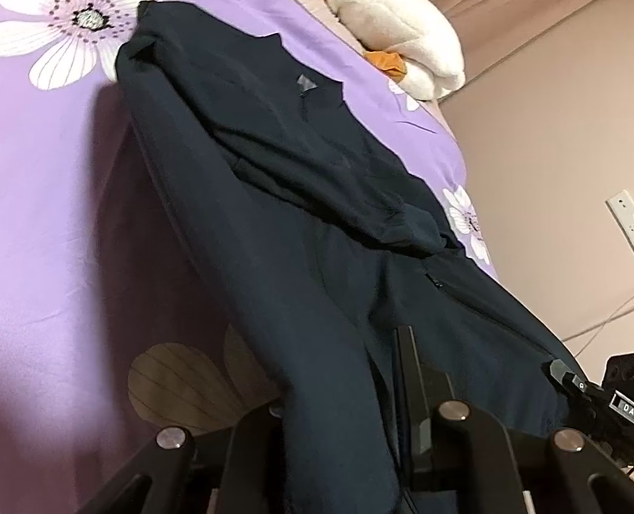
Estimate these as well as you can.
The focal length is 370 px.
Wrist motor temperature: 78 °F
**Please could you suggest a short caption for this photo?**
Dark garment on a floral bed

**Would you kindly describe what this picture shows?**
A dark navy garment with long sleeves lies on a purple floral bedspread, with black gripper parts in the foreground and a white plush-looking item near a plain wall.

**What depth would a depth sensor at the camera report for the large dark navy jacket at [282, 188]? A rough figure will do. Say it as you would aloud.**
Thirty-six centimetres.

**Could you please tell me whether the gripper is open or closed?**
The gripper appears to be open.

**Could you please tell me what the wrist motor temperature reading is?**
78 °F

